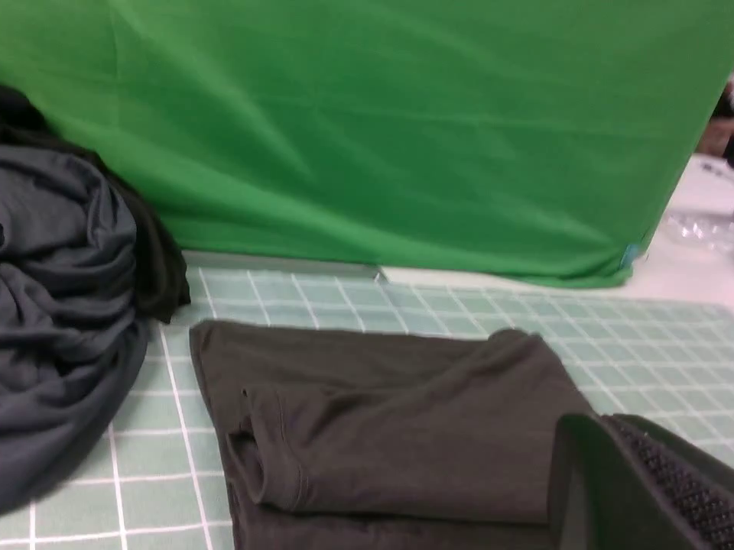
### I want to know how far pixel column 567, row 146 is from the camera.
Approximately 0.814 meters.

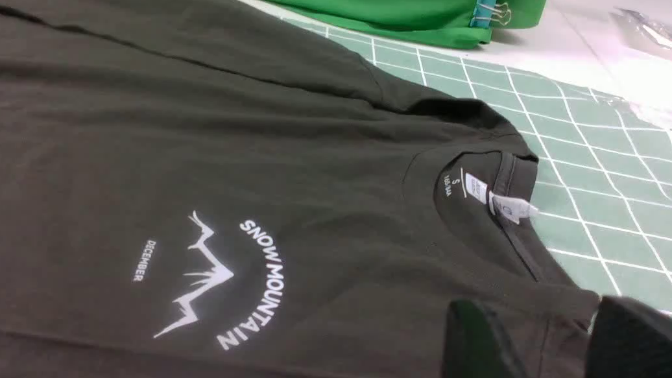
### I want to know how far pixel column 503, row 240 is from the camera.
Approximately 0.376 meters.

